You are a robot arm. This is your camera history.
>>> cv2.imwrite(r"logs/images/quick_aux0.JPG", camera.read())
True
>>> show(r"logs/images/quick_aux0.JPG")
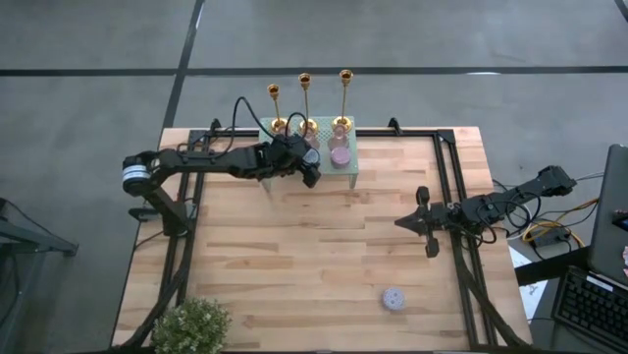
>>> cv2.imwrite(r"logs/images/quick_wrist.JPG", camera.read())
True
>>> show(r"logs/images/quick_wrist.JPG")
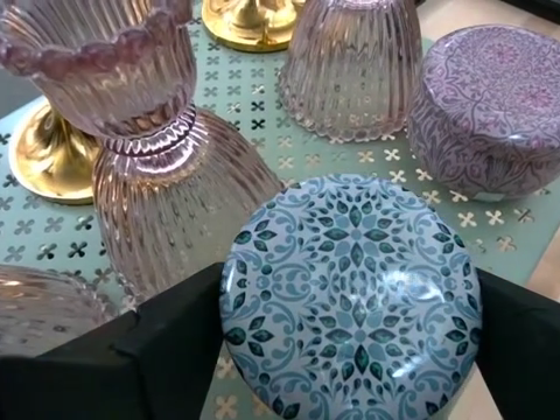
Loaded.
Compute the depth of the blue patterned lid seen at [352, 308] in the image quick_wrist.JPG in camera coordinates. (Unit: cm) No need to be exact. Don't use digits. eight centimetres
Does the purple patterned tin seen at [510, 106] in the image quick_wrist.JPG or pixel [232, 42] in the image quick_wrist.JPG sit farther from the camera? pixel [232, 42] in the image quick_wrist.JPG
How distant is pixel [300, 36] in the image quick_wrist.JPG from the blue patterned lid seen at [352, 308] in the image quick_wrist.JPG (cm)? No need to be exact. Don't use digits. twelve centimetres
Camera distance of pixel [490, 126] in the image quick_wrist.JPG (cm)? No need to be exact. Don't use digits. eleven centimetres
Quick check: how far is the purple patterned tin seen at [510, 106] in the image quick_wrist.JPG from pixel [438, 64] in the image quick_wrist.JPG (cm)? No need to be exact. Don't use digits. three centimetres
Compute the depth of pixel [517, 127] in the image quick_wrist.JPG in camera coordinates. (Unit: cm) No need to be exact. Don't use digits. eleven centimetres
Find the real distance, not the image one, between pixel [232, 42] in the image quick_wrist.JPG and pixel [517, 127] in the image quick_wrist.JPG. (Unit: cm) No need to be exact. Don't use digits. fourteen centimetres
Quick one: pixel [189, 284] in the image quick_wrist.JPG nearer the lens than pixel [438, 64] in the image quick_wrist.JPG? yes
